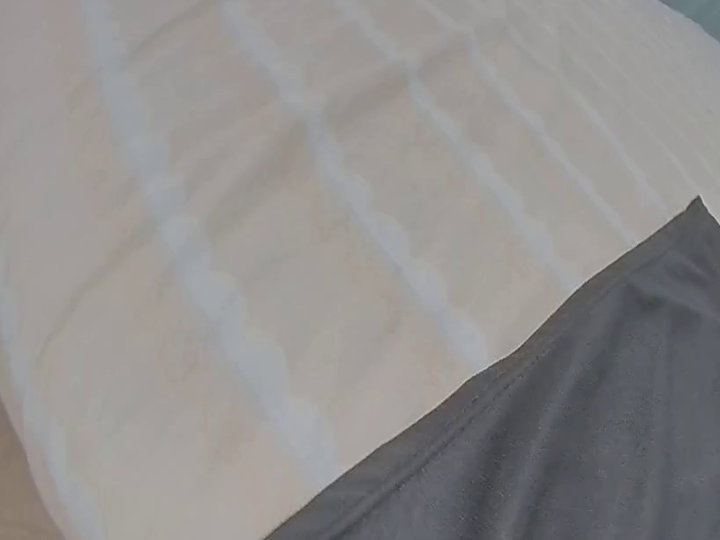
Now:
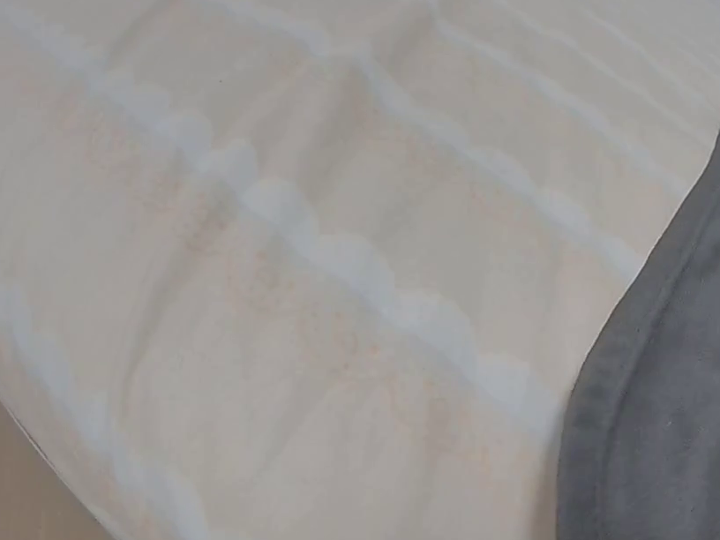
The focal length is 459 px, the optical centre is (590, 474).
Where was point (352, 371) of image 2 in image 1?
[185, 384]
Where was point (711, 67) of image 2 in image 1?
[690, 168]
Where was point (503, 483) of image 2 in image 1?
[262, 497]
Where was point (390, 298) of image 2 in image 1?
[234, 333]
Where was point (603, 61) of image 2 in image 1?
[560, 145]
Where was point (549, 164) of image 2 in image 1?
[435, 238]
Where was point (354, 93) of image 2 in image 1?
[290, 146]
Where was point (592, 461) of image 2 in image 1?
[338, 500]
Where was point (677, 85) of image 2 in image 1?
[634, 179]
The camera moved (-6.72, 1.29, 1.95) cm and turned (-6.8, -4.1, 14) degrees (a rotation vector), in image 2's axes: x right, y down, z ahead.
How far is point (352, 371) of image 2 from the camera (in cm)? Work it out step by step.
In image 1: (185, 384)
Lens distortion: too large to triangulate
Depth ≈ 10.1 cm
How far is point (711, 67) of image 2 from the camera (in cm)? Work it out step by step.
In image 1: (690, 168)
Lens distortion: too large to triangulate
Depth ≈ 33.2 cm
